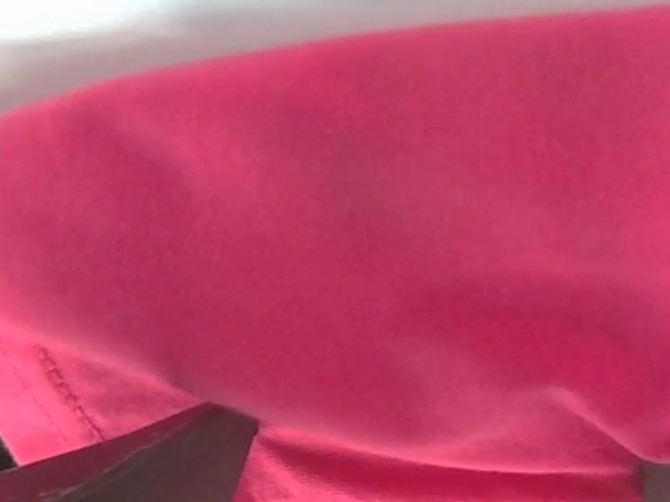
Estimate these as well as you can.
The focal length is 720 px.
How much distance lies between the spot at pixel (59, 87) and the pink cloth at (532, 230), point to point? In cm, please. roughly 7.6 cm
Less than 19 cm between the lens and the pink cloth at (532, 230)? yes
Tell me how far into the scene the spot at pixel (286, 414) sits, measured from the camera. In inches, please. roughly 5.5 in
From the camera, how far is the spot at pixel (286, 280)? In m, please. roughly 0.125 m
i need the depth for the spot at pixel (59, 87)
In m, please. roughly 0.117 m
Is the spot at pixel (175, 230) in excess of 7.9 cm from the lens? yes
